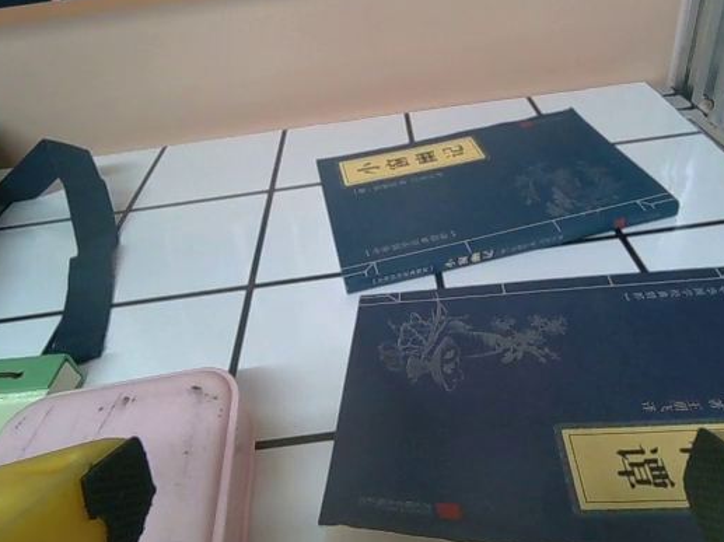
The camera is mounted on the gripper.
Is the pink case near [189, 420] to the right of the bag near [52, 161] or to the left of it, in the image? Right
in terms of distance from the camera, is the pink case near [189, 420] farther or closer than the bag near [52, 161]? Closer
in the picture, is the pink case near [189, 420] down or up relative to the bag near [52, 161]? Down
